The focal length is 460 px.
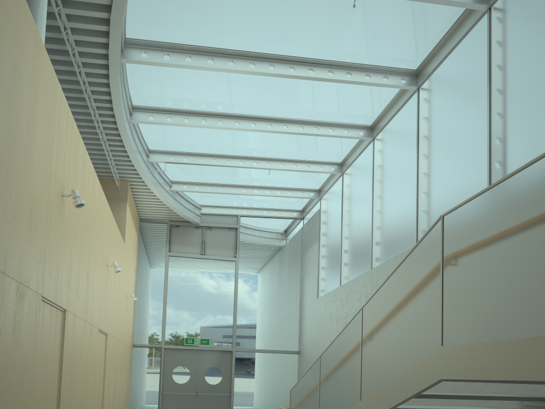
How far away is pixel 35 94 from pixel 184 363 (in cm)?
963

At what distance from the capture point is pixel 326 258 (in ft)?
38.2

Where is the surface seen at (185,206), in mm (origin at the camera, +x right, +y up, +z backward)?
(-2338, -73, -12938)

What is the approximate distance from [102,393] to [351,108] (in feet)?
21.9

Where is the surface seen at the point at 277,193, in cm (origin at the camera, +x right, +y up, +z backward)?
(12, 24, -1266)

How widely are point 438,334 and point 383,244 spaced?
5.11m

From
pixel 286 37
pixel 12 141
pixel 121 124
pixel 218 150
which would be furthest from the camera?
pixel 218 150

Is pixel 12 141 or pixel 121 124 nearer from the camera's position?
pixel 12 141

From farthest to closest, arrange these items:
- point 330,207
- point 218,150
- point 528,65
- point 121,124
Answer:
point 330,207 → point 218,150 → point 121,124 → point 528,65

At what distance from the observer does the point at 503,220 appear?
116 inches

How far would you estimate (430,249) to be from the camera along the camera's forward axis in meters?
3.75

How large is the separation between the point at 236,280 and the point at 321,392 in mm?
7719

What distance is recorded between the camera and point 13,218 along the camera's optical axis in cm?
353

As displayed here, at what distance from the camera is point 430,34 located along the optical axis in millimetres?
7343

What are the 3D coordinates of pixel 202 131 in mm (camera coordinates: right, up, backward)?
(-1350, 1326, -9756)

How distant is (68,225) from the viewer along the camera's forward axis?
17.1 ft

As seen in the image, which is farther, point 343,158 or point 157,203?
point 157,203

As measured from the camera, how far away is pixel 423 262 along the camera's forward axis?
12.5 feet

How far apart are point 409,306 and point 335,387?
1.98 metres

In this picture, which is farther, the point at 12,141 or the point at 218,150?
the point at 218,150

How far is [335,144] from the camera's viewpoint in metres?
10.4

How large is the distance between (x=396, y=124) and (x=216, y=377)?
26.1 ft

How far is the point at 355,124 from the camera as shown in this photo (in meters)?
9.62
